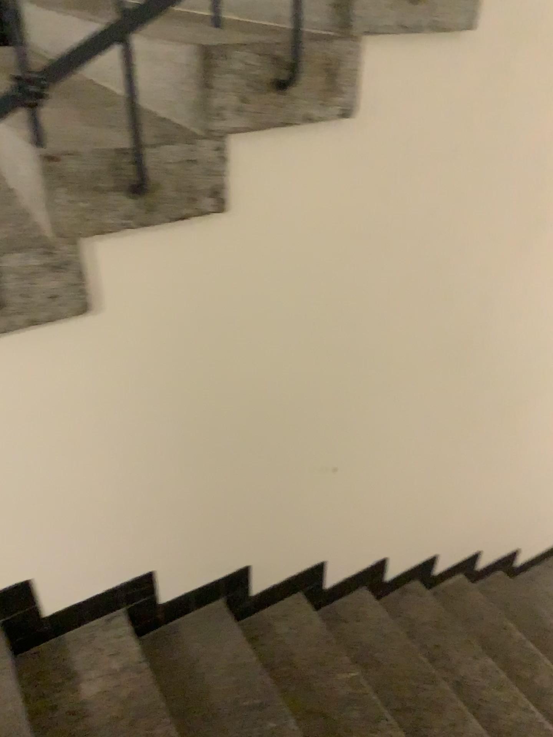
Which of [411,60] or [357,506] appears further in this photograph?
[357,506]

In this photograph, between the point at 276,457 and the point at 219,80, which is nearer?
the point at 219,80

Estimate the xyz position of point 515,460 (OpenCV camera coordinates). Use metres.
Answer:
(1.00, 0.42, 2.55)

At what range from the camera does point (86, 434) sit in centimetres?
136

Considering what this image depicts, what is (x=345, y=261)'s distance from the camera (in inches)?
59.1

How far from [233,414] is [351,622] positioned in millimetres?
1090

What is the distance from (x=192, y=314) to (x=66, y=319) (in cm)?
27

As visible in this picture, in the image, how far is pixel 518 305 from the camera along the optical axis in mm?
1987

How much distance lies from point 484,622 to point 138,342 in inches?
82.2

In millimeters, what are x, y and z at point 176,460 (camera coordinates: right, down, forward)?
(-252, 254, 1546)

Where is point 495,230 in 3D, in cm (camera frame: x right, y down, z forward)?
(62, -36, 171)

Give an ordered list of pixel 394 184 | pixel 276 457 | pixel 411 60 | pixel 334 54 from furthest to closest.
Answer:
pixel 276 457
pixel 394 184
pixel 411 60
pixel 334 54

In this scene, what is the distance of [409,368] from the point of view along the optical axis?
6.06 ft

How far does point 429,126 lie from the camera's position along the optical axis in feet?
4.66

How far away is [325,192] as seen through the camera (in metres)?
1.36

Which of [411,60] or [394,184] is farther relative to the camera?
[394,184]

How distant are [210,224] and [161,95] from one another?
26cm

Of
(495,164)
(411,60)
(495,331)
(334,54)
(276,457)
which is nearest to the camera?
(334,54)

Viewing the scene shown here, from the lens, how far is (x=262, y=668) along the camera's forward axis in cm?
184

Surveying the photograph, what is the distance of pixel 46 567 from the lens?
1495 mm

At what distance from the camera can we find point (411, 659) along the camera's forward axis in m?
2.16

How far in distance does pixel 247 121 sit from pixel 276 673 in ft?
5.14

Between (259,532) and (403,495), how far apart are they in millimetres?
597
